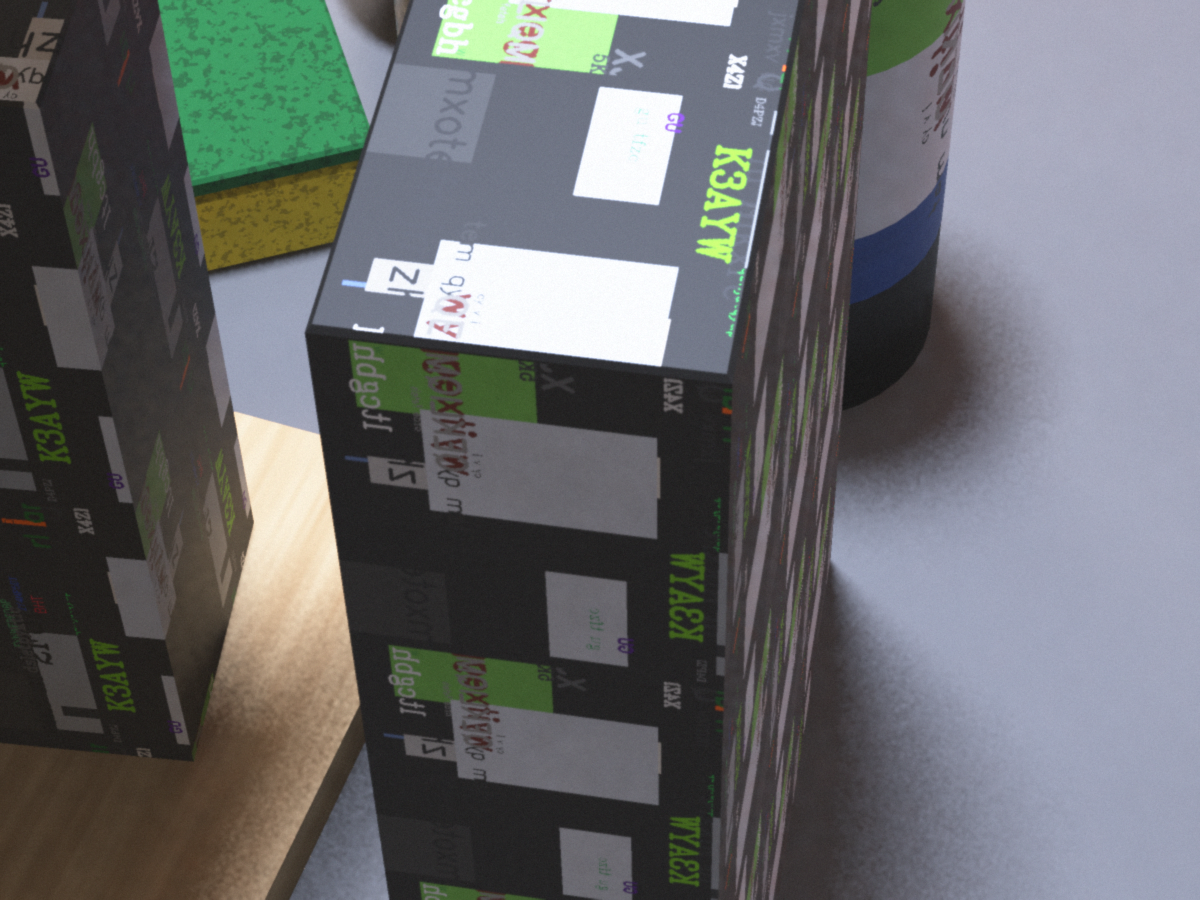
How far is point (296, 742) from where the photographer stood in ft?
2.096

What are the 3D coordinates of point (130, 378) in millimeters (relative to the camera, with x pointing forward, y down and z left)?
(553, -14, 90)

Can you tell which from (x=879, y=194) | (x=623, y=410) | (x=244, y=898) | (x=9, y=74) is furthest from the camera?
(x=879, y=194)

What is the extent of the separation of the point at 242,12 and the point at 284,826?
241 millimetres

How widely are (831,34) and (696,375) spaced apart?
0.120m

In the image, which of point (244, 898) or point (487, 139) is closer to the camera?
point (487, 139)

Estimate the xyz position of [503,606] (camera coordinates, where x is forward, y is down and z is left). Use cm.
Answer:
(37.1, 2.0, 1.2)

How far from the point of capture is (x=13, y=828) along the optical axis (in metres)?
0.626

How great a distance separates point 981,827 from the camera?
0.640 m

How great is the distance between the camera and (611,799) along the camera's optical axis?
15.85 inches

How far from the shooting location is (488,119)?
0.355 meters

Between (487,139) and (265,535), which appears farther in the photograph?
(265,535)

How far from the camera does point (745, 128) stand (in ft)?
1.158

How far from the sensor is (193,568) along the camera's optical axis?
0.619m

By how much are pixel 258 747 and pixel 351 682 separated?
2.6 cm

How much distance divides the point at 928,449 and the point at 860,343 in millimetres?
33

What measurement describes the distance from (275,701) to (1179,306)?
0.257 meters

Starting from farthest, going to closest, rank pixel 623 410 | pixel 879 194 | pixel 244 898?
pixel 879 194, pixel 244 898, pixel 623 410

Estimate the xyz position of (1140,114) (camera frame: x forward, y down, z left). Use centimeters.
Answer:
(78.0, -9.1, -14.7)

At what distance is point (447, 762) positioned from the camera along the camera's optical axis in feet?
1.321

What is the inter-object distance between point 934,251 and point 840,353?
0.110 m

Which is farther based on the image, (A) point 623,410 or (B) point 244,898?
(B) point 244,898

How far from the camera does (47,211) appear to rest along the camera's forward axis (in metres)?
0.499
